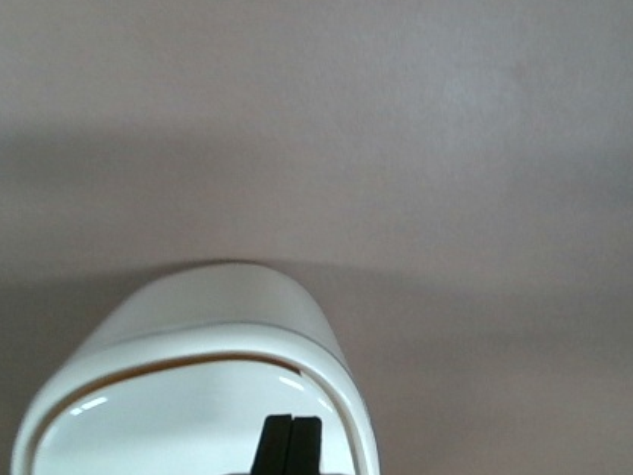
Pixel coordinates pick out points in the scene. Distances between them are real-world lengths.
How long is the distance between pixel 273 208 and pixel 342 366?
0.445ft

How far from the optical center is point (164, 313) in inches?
9.13

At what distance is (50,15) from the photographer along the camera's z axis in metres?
0.296

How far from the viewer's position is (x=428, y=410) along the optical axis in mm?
364

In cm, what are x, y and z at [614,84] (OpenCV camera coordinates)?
(17.2, -8.9, 33.0)

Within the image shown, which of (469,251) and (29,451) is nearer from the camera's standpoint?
(29,451)

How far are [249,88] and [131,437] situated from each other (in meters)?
0.186

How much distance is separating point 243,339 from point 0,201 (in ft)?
0.617

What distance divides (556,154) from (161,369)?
0.253 meters

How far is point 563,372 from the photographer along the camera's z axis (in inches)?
14.47

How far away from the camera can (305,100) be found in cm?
31.6

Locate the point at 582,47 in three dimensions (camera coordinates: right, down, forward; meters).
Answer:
(0.150, -0.107, 0.324)

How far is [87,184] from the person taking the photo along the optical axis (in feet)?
1.033

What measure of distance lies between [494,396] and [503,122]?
17.1 cm

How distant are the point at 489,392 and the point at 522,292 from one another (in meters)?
0.068

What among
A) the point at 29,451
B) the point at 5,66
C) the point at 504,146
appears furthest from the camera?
the point at 504,146

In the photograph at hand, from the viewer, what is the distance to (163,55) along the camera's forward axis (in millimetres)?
305

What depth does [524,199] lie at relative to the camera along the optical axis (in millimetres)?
340

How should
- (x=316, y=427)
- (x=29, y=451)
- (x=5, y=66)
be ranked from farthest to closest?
(x=5, y=66) > (x=29, y=451) > (x=316, y=427)

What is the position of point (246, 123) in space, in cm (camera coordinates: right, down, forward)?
(-3.7, -6.1, 31.6)

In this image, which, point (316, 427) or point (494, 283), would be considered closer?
point (316, 427)

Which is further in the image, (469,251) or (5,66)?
(469,251)

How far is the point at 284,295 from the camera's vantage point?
27.6 cm
